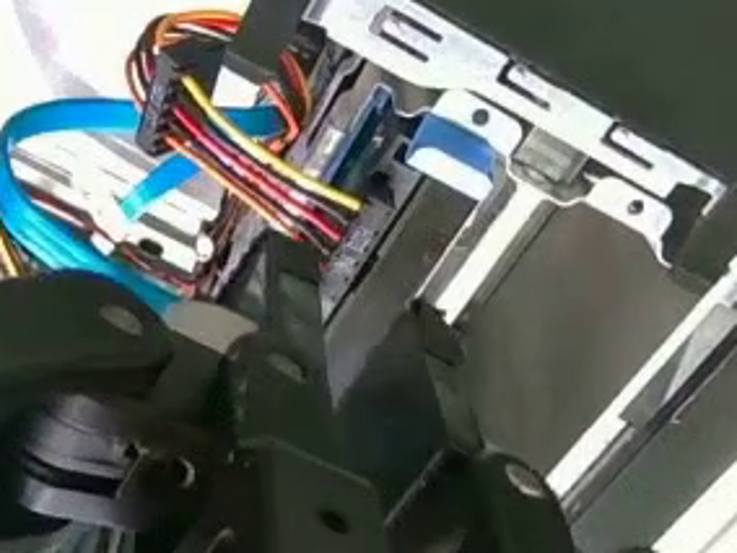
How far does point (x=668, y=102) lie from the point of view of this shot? Roughly 18.2cm
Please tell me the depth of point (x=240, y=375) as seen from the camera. Roughly 11.3cm
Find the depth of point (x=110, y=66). Roughly 35.5cm
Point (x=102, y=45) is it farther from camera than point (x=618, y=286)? Yes
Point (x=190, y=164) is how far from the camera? Roughly 29.7cm
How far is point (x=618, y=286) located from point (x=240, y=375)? Roughly 19.2cm
